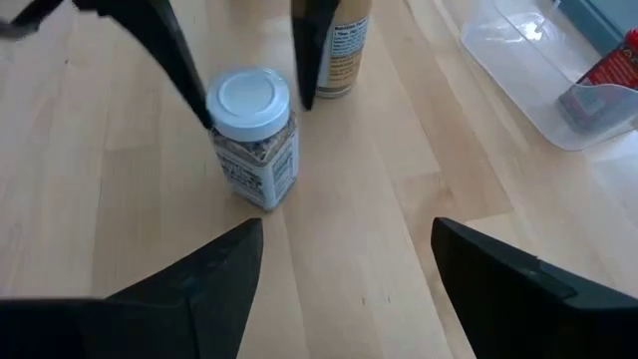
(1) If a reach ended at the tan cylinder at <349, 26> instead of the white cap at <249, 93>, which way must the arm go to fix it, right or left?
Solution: left
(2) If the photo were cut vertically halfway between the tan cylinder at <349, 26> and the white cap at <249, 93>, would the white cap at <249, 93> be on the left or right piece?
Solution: left
